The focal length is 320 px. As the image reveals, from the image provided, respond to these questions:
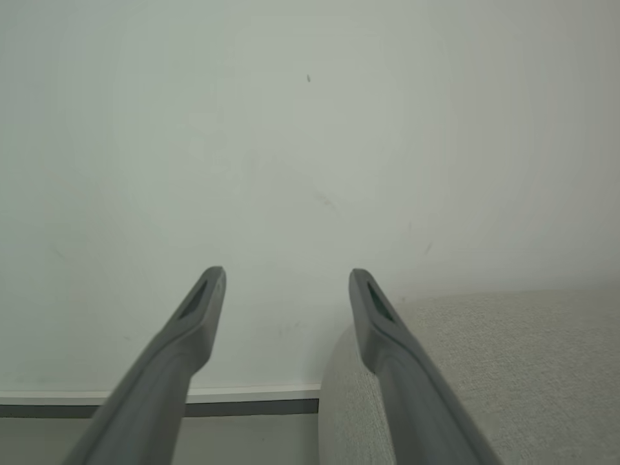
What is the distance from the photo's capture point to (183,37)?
0.38 metres

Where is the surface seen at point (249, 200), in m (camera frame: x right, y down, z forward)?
(-0.089, -0.045, 0.449)

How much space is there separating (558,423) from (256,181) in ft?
1.29

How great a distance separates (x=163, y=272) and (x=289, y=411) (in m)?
0.36

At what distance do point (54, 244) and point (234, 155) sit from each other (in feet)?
1.03

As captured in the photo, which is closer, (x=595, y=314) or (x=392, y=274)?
(x=595, y=314)

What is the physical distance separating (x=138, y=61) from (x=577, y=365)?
54.2cm

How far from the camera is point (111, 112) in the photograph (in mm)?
397

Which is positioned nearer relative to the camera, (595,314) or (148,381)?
(148,381)

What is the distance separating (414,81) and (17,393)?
869 millimetres

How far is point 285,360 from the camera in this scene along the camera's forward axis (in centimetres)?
55.3

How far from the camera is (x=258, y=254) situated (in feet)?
1.57

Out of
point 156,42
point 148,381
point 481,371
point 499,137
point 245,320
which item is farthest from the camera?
point 245,320

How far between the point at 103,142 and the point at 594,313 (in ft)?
1.96

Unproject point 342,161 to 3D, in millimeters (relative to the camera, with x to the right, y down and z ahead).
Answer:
(41, -97, 441)

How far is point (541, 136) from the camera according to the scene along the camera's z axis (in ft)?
1.46

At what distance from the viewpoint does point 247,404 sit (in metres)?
0.58

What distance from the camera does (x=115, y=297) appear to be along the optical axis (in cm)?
48.4

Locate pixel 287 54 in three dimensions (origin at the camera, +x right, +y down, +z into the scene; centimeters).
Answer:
(-2.9, -21.5, 39.3)

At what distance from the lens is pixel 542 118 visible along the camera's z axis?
17.15 inches

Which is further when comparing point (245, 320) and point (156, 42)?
point (245, 320)

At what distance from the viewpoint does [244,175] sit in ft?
1.43

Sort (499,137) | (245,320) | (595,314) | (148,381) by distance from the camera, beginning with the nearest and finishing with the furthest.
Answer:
1. (148,381)
2. (595,314)
3. (499,137)
4. (245,320)
